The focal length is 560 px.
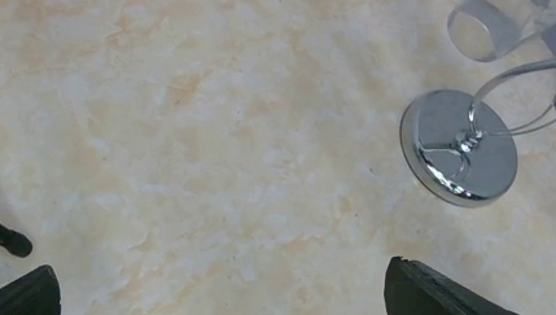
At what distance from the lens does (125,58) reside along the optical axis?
581 mm

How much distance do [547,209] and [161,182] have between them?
1.519 ft

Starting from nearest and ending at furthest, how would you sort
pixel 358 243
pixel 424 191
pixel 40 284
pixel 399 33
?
pixel 40 284
pixel 358 243
pixel 424 191
pixel 399 33

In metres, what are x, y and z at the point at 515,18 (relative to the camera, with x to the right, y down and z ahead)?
(0.207, -0.121, 0.523)

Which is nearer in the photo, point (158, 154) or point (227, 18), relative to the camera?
point (158, 154)

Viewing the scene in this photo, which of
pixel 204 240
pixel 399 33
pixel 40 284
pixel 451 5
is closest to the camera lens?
pixel 40 284

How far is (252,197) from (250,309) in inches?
4.42

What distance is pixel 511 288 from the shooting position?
62.1 centimetres

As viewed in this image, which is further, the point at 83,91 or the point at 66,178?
the point at 83,91

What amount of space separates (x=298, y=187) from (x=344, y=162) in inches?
2.57

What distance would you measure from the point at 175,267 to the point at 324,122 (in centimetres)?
24.1

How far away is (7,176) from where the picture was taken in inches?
18.94

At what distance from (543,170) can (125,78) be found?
1.688 ft

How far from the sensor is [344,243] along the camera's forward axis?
57.2 centimetres

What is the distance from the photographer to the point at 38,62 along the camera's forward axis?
1.781 feet

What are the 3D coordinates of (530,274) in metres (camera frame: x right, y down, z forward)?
(0.280, 0.131, 0.640)

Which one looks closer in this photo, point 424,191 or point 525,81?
point 424,191

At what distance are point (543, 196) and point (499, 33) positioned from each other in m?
0.254

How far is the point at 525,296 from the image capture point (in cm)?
62.3

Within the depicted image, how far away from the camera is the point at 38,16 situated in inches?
22.31

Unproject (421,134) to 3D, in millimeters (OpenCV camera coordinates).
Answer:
(160, -25, 653)

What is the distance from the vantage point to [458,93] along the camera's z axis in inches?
27.48

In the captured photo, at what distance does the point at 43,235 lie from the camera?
469 millimetres
